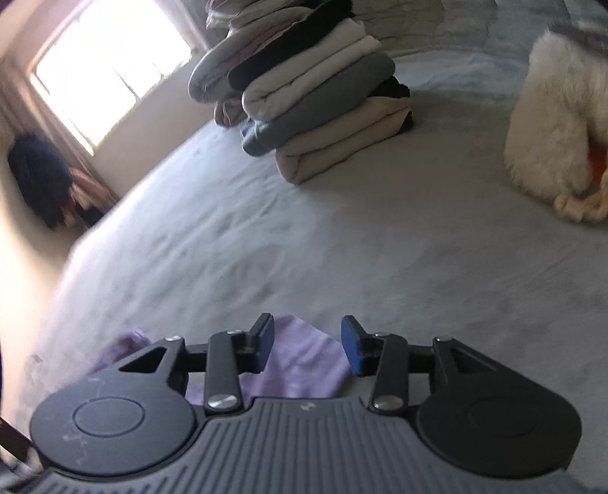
<question>What's the 3D distance the spot at column 372, row 342 to the spot at column 375, row 361? In meters, please.</question>
<answer>0.007</answer>
<question>What's the 3D distance the spot at column 199, row 182 to the spot at column 199, row 58? In meters, please.</question>
<answer>2.073</answer>
<question>What's the 3D distance the spot at column 380, row 177 to the spot at column 99, row 299? In meters, please.</question>
<answer>0.692</answer>
<question>Camera-to-spot at column 375, row 361 range? In meters, please.</question>
<answer>0.093</answer>
<question>Checking: how far is the spot at column 99, row 299 from my camera right now? In meters, please.</question>
<answer>0.567</answer>
<question>Distance from camera: which is greater, the spot at column 199, row 58 or the spot at column 78, row 284?</question>
<answer>spot at column 199, row 58</answer>
